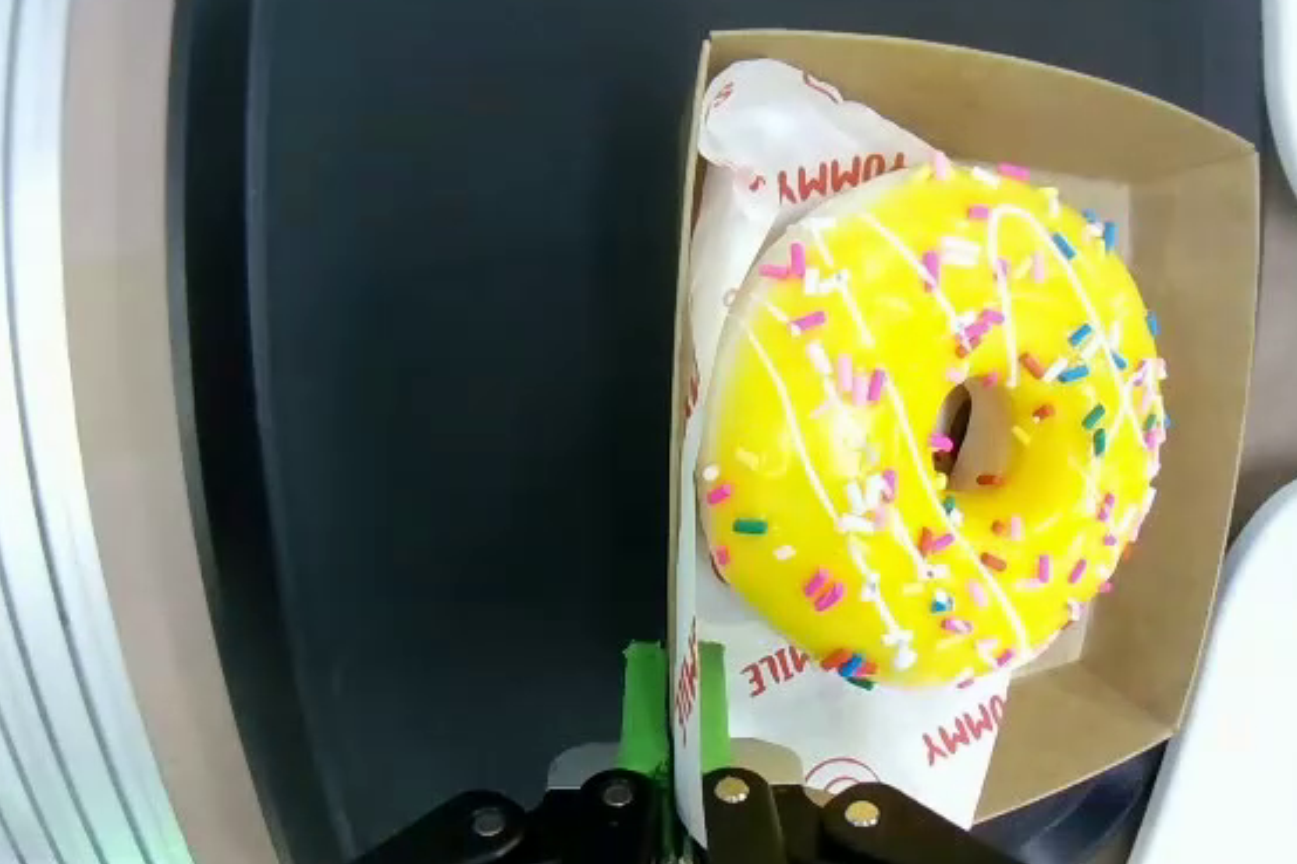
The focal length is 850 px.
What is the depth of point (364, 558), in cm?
17.6
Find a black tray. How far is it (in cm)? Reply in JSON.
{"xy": [436, 52], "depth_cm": 15.5}
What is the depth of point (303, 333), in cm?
16.2
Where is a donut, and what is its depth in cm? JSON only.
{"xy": [930, 460], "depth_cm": 11.6}
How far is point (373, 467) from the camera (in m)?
0.172
